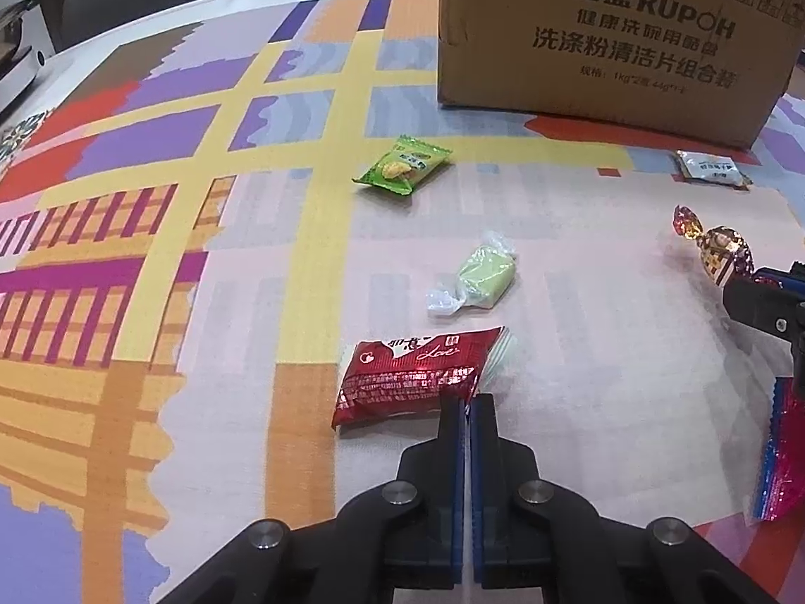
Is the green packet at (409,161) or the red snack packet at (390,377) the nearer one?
red snack packet
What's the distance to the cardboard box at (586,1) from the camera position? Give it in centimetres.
18.7
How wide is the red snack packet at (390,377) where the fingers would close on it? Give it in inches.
0.9
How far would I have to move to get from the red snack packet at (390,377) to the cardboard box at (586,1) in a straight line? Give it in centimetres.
21.1
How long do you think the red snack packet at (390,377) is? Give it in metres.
0.052
